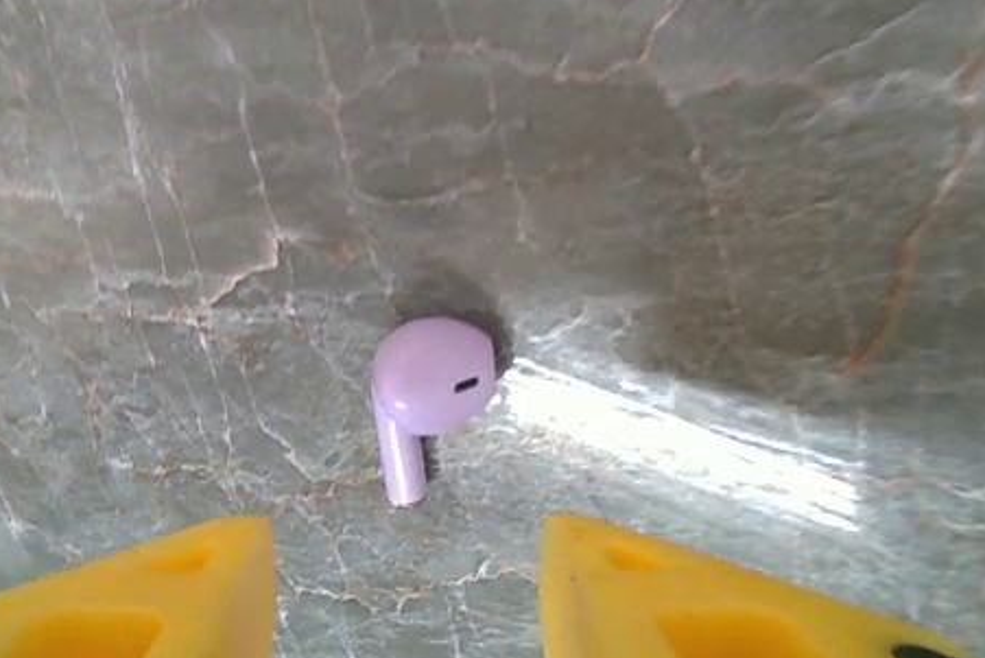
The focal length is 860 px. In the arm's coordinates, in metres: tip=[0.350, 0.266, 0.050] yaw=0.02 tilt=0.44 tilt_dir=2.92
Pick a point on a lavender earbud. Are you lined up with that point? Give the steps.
Lavender earbud: pixel (435, 368)
Spot straight below the gripper: (498, 412)
Gap right in the image ≈ -0.006 m
Gap up in the image ≈ 0.010 m
Image right, in the arm's axes = (cos(yaw), sin(yaw)) = (cos(0.02), sin(0.02)) = (1.000, 0.020)
Image up, in the arm's axes = (-sin(yaw), cos(yaw)) = (-0.020, 1.000)
Move = gap right × image right + gap up × image up = -0.006 × (1.000, 0.020) + 0.010 × (-0.020, 1.000) = (-0.006, 0.010) m
New position = tip + move = (0.350, 0.266) + (-0.006, 0.010) = (0.344, 0.276) m
Distance to move = √((-0.006)² + 0.010²) = 0.012 m
Lined up (within 0.02 m)? 0.012 < 0.02, so yes
